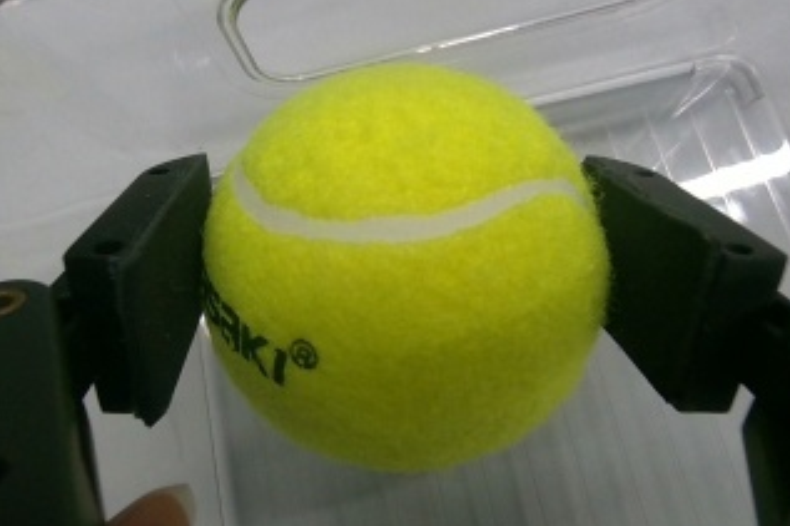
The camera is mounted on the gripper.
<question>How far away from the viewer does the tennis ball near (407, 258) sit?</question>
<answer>roughly 0.07 metres</answer>
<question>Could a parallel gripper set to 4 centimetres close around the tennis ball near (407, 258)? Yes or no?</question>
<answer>no</answer>
